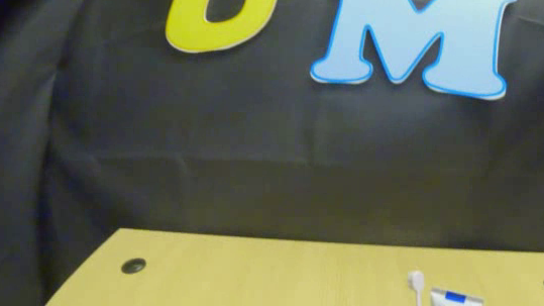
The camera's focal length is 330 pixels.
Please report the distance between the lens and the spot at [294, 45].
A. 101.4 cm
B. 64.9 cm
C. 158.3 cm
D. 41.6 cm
B. 64.9 cm
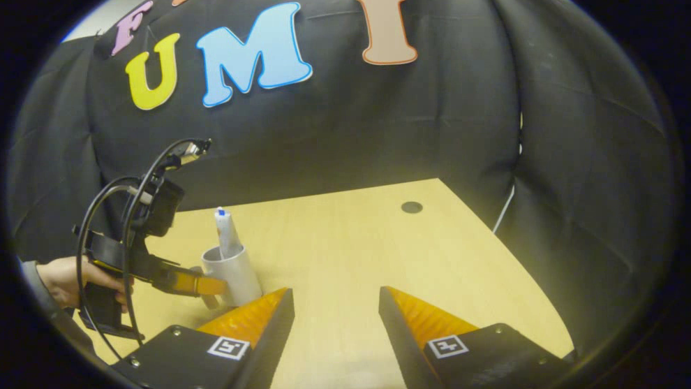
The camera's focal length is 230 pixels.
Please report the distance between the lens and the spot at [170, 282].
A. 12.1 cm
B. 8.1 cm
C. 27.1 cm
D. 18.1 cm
D. 18.1 cm
